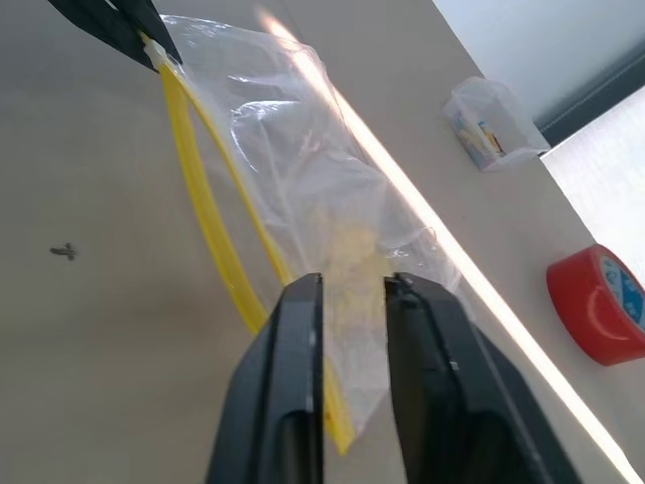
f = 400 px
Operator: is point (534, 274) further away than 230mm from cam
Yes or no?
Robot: yes
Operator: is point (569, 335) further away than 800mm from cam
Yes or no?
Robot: no
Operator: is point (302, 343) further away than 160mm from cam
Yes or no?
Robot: no
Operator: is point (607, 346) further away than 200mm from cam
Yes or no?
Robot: yes
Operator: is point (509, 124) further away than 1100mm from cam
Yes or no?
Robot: no
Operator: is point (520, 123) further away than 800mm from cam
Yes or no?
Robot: no
